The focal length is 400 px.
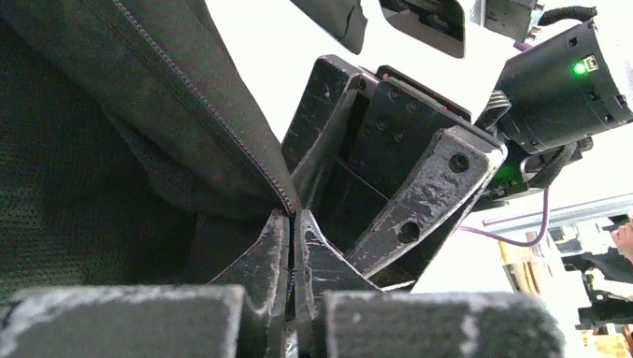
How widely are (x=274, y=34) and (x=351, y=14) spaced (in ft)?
0.630

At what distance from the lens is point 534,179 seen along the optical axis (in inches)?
11.30

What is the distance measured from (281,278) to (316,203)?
12.7 cm

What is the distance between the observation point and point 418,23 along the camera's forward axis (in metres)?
0.176

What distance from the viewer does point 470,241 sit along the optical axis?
79.7cm

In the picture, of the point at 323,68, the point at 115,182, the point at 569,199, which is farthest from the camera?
the point at 569,199

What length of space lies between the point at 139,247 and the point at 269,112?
0.612 ft

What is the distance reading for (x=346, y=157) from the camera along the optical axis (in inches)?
8.04

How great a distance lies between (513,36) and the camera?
0.559ft

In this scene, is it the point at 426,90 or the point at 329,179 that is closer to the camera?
the point at 426,90

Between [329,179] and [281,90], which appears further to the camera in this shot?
[281,90]

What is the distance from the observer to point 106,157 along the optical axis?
0.234 metres

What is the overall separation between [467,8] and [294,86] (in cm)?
29.6

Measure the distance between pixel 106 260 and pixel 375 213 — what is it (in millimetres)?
152

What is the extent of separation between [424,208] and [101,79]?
0.137 meters

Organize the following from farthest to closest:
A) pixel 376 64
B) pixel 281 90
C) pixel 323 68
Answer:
pixel 376 64 → pixel 281 90 → pixel 323 68

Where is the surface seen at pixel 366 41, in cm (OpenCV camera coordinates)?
(7.6, -21.4, 62.4)

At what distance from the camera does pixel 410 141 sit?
18.2cm

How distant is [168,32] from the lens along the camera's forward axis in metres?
0.135

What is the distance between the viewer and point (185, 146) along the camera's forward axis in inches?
6.15

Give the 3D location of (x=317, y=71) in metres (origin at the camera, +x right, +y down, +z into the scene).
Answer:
(0.000, -0.049, 0.183)

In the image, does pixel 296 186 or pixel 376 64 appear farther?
pixel 376 64

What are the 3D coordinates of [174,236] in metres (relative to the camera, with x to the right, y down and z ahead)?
(-0.093, 0.037, 0.258)
